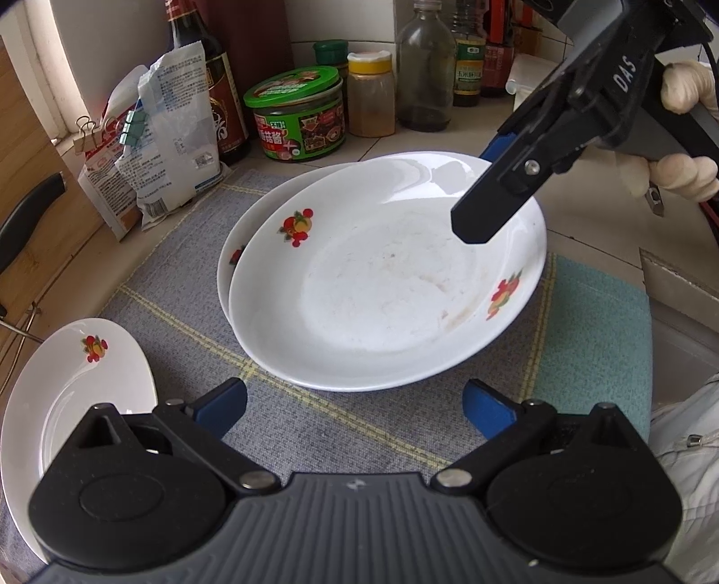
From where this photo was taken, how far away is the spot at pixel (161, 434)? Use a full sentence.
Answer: The camera is separated from the spot at pixel (161, 434) by 0.081m.
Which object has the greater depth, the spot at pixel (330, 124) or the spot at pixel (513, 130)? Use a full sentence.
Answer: Of the spot at pixel (330, 124) and the spot at pixel (513, 130), the one sitting further away is the spot at pixel (330, 124).
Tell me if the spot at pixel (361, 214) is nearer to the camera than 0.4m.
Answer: Yes.
